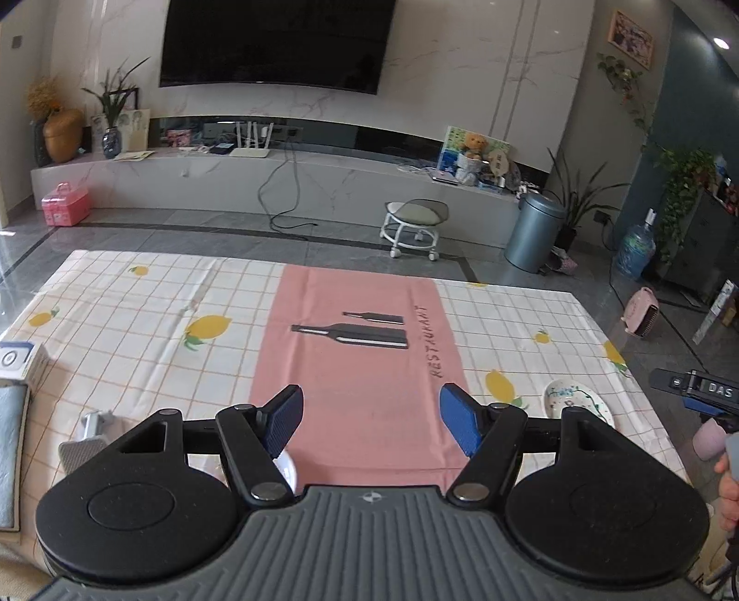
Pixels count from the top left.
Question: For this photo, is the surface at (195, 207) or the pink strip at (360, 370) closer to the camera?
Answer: pink strip at (360, 370)

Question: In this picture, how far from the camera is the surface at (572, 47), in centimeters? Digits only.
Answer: 134.6

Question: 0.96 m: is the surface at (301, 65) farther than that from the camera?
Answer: yes

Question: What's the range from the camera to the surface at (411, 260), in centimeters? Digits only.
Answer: 158.8

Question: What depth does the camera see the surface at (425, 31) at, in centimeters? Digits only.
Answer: 136.1

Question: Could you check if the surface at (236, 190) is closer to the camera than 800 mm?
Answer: no

